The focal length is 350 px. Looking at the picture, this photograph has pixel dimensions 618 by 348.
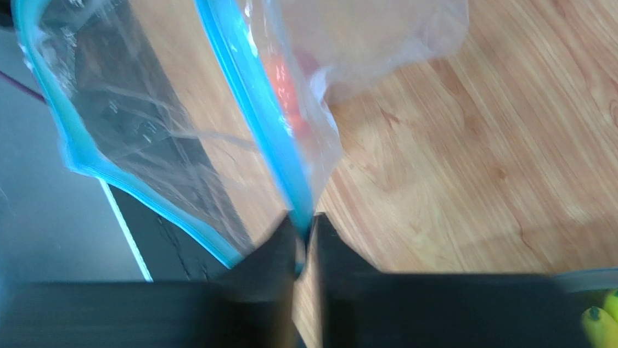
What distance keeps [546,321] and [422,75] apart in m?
0.332

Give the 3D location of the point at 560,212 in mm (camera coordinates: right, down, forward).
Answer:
(216, 33, 302)

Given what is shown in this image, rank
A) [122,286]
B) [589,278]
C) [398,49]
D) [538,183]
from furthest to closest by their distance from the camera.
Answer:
[398,49] → [538,183] → [589,278] → [122,286]

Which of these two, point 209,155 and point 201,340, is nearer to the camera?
point 201,340

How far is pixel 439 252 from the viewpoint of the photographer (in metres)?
0.338

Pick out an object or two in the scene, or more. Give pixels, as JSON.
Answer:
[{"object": "zipper", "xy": [245, 81]}]

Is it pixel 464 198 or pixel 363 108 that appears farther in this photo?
pixel 363 108

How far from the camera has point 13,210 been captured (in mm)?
554

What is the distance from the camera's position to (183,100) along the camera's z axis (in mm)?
427

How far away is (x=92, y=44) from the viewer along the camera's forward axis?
459mm

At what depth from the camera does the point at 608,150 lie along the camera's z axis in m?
0.288

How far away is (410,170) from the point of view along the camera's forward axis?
343 mm

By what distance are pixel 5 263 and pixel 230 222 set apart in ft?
1.443

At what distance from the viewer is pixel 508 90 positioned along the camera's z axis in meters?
0.311

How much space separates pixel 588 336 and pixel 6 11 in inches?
20.92

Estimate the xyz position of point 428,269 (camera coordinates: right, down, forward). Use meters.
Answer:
(0.116, 0.092, 0.342)

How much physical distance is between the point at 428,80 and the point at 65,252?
0.546 metres

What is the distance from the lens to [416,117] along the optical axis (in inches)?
13.31
